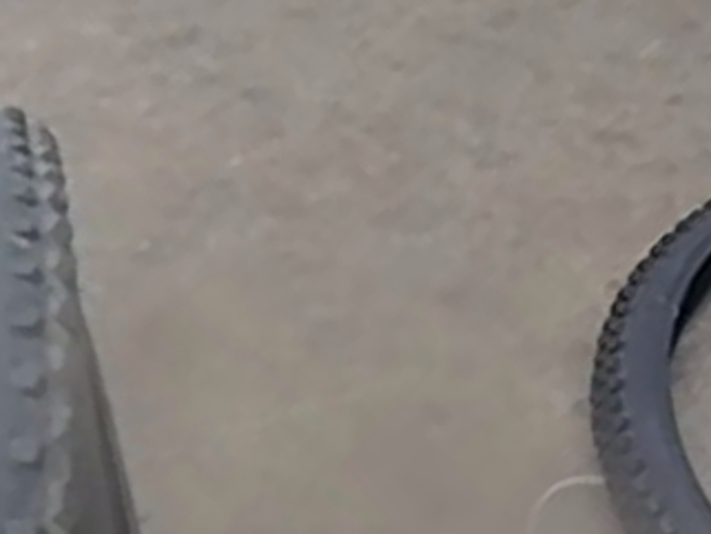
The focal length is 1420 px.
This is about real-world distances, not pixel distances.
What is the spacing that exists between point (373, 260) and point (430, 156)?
7.08 inches

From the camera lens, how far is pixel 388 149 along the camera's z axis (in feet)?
4.854

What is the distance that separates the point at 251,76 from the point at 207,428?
0.488 meters

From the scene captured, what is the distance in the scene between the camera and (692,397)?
1.194 metres

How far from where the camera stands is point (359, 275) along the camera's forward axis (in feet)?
4.374

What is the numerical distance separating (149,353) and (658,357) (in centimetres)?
46.0

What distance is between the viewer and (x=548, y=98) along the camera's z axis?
1.537m

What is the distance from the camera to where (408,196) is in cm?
142.4

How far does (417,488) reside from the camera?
3.673ft

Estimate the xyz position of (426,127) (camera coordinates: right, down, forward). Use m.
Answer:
(0.077, -0.145, 1.511)

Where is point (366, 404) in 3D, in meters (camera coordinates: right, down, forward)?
(0.010, 0.116, 1.198)

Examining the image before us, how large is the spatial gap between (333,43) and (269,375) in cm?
52.0

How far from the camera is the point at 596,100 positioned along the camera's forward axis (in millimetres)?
1531

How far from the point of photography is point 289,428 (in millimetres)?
1173

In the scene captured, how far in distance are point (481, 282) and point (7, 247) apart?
0.958 metres

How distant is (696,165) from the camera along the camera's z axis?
144.8 cm

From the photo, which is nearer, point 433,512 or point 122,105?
point 433,512

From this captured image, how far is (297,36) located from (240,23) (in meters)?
0.066

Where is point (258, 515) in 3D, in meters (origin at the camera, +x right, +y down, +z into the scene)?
(-0.075, 0.195, 1.119)
